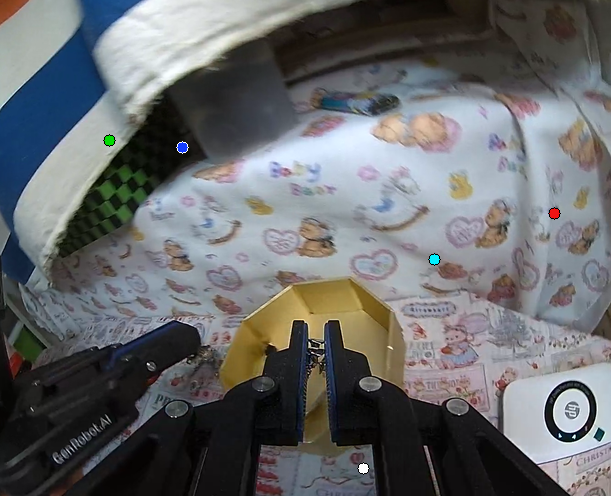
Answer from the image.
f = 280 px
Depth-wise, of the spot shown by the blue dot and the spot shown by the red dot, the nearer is the spot shown by the red dot.
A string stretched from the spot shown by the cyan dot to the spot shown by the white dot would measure 5.8 inches.
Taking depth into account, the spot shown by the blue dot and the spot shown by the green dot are 4.7 inches apart.
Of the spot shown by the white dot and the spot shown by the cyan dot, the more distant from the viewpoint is the spot shown by the cyan dot.
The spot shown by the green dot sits 6.4 inches from the camera.
